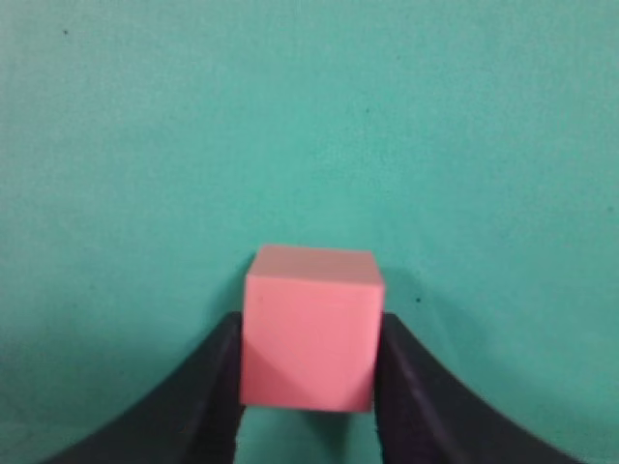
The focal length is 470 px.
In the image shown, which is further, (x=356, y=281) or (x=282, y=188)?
(x=282, y=188)

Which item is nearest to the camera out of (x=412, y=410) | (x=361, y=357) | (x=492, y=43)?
(x=412, y=410)

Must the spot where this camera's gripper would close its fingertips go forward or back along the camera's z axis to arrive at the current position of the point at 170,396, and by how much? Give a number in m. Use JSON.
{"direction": "back", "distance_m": 0.043}

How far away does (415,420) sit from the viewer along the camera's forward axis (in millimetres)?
81

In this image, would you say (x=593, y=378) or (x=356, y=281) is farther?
(x=593, y=378)

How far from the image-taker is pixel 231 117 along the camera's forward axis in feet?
0.480

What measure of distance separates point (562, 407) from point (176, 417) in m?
0.137

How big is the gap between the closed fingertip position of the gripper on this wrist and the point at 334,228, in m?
0.037

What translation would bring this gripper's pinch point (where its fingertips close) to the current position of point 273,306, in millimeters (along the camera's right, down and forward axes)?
(-8, -4, -14)

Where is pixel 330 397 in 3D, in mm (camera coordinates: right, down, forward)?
(4, 42, 109)

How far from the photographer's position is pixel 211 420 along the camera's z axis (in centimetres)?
8.0

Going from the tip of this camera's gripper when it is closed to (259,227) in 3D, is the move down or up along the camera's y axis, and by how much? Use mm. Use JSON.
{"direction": "up", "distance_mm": 21}

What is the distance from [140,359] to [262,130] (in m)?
0.081

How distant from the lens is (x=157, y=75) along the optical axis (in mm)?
145

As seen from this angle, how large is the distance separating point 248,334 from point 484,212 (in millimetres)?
87

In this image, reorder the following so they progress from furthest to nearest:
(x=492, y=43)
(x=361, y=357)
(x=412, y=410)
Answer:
(x=492, y=43) > (x=361, y=357) > (x=412, y=410)

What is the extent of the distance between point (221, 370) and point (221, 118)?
0.083m

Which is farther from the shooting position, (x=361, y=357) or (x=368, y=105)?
(x=368, y=105)

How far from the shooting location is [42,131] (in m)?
0.144

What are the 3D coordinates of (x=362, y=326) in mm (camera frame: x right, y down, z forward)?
(11, 25, 108)

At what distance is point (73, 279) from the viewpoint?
14.8cm

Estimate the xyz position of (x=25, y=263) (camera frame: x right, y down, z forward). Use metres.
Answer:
(-0.088, 0.015, 0.147)

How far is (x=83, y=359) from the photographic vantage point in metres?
0.149

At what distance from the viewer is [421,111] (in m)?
0.149

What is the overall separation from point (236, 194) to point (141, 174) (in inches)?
1.16

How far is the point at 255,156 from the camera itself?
0.484 ft

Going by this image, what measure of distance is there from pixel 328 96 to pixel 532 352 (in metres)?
0.105
